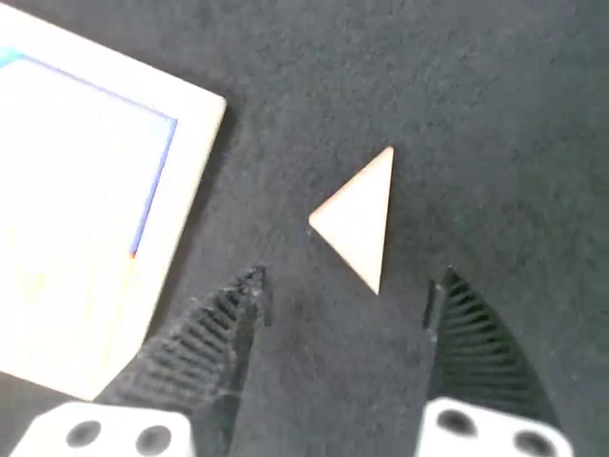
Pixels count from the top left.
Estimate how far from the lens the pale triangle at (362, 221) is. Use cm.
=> About 14.9 cm.
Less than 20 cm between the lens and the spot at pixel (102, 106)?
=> Yes.
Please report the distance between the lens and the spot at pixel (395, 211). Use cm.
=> About 15.1 cm.
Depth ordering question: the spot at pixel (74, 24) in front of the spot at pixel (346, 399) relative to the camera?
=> Yes.
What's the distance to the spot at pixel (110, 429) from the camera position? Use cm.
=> About 7.4 cm.
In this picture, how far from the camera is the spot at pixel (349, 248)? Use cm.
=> About 15.2 cm.
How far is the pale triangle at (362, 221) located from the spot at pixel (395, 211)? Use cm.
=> About 1.2 cm.
